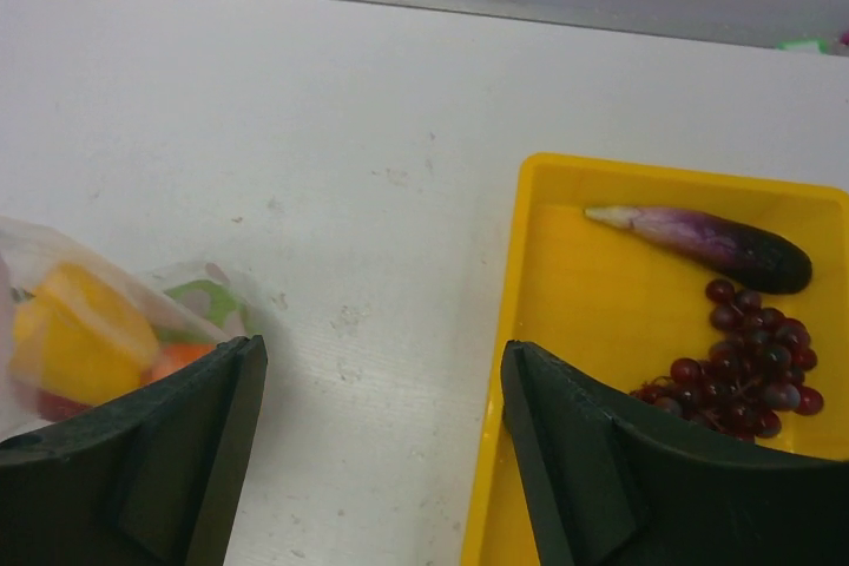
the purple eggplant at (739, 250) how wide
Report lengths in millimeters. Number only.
38
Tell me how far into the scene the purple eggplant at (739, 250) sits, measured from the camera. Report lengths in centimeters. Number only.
39.3
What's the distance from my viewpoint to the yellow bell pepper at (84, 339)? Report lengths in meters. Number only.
0.281
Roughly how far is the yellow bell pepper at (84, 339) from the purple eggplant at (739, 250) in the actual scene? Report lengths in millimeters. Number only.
457
